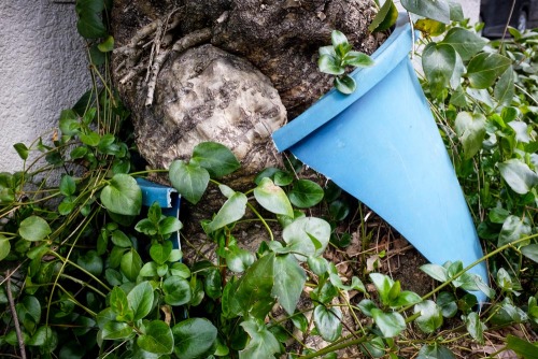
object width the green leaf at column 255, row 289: 4 cm
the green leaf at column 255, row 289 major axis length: 6 cm
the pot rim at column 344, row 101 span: 18 cm
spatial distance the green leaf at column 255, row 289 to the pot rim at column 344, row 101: 23 cm
